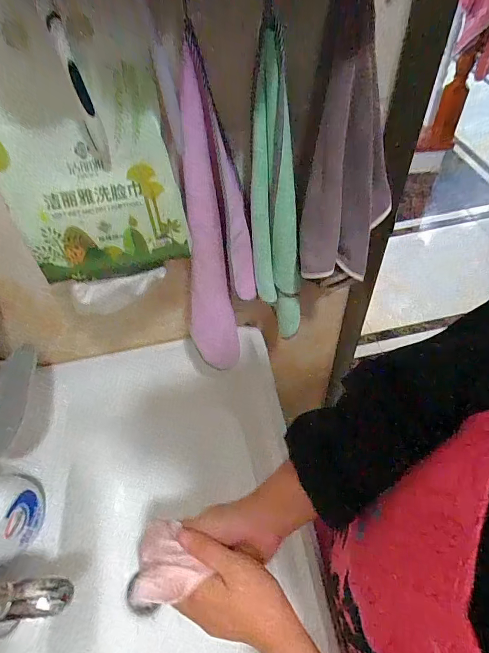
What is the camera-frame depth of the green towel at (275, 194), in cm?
46.1
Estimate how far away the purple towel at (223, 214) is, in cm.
45.8
